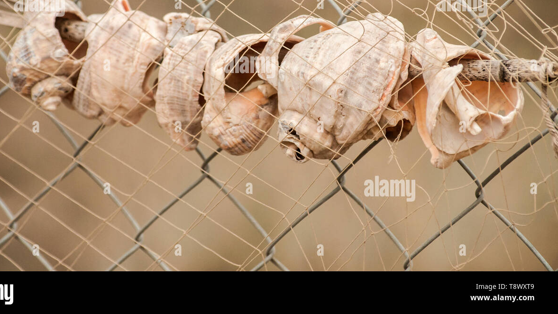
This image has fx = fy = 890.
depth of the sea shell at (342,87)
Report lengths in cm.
42.6 cm.
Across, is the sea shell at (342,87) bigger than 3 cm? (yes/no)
Yes.
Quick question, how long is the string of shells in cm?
26.3 cm.
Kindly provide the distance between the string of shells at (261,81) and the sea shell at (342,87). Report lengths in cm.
5.8 cm.
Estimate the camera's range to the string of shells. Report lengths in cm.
47.0 cm.
